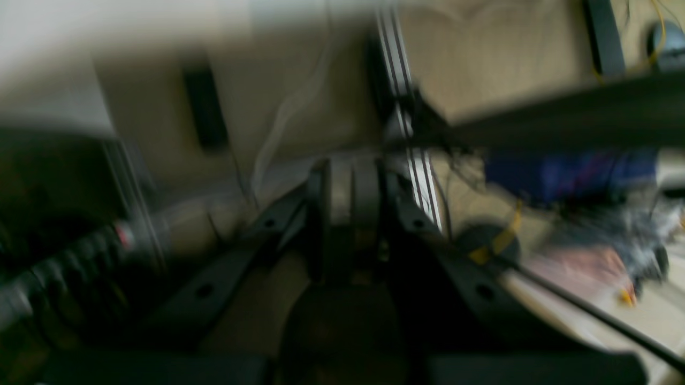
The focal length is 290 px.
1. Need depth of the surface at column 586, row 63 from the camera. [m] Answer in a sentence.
From the viewpoint of this photo, the surface at column 586, row 63 is 0.508 m away.
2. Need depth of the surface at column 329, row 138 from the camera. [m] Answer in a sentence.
From the viewpoint of this photo, the surface at column 329, row 138 is 0.414 m away.
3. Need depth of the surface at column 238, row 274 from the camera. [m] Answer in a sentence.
From the viewpoint of this photo, the surface at column 238, row 274 is 0.064 m away.
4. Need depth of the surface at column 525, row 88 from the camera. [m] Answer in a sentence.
From the viewpoint of this photo, the surface at column 525, row 88 is 0.516 m away.
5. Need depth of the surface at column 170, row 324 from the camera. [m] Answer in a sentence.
From the viewpoint of this photo, the surface at column 170, row 324 is 0.053 m away.
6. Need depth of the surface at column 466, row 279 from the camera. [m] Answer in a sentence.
From the viewpoint of this photo, the surface at column 466, row 279 is 0.064 m away.
